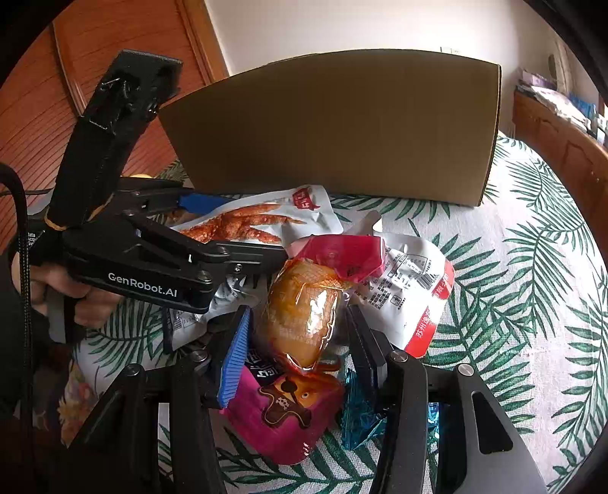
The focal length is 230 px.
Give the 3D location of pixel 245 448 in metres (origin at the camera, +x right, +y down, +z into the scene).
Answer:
(-0.026, 0.099, 0.085)

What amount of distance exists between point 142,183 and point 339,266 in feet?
0.54

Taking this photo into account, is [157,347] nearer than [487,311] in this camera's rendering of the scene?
No

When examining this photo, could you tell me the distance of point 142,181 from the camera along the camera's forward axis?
6.13 inches

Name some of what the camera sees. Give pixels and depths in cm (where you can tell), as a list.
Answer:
- magenta packet [289, 414]: 7.6 cm
- white-and-red packet [410, 293]: 11.3 cm
- blue foil candy [357, 414]: 7.8 cm
- tabletop [532, 274]

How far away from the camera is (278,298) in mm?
106

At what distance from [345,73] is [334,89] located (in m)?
0.01

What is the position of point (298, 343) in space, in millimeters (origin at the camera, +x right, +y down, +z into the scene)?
(0, 39, 94)

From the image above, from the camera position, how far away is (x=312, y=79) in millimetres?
125

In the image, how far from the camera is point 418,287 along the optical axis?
0.377 feet

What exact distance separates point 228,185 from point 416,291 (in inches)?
8.14

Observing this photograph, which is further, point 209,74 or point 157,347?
point 209,74

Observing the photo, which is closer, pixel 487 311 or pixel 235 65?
pixel 487 311

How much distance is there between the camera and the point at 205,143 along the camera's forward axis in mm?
199

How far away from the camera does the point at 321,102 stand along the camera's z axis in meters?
0.14

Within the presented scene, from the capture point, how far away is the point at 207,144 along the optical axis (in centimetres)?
19.9

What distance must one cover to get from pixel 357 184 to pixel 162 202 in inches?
6.24

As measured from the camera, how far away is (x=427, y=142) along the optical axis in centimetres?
13.3
